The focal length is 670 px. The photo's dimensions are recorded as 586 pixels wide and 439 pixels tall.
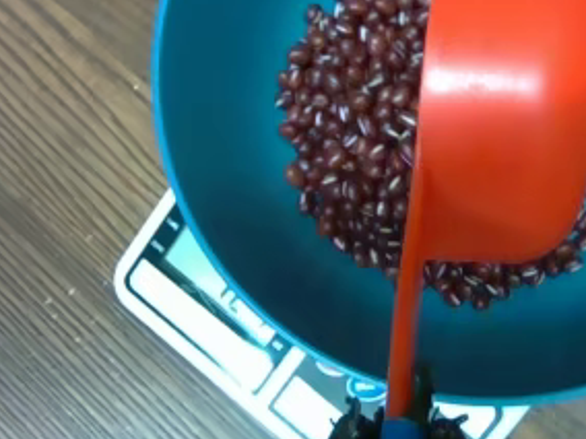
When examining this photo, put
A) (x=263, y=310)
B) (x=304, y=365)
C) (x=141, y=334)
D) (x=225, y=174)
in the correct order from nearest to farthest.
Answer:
(x=263, y=310) → (x=225, y=174) → (x=304, y=365) → (x=141, y=334)

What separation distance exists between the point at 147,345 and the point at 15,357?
0.057 m

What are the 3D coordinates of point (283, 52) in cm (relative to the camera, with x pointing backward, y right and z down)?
(-22.0, -0.2, -5.4)

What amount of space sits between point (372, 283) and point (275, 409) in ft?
0.239

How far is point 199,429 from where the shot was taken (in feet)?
0.903

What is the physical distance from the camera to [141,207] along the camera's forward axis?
288 millimetres

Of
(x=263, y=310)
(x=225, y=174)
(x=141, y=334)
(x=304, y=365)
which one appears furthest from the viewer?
(x=141, y=334)

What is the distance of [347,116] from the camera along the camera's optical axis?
0.206 meters

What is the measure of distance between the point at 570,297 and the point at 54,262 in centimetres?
20.7

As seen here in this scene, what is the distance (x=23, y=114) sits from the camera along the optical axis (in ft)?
1.002

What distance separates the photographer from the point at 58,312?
29.5 centimetres

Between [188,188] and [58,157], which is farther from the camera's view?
[58,157]

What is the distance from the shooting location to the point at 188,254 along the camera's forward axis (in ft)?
0.865

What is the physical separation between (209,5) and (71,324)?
0.159m

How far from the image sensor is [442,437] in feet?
0.269

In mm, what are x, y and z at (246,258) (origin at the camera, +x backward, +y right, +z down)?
(-178, -11, 10)

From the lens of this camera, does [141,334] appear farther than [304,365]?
Yes

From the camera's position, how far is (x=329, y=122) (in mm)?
209

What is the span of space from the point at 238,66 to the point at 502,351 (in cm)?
11.3

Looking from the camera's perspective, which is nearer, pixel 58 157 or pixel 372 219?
pixel 372 219

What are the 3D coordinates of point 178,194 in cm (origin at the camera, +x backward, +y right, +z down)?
(-17.1, -2.7, -0.6)

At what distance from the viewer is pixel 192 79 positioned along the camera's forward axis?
188mm

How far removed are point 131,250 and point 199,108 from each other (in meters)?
0.099
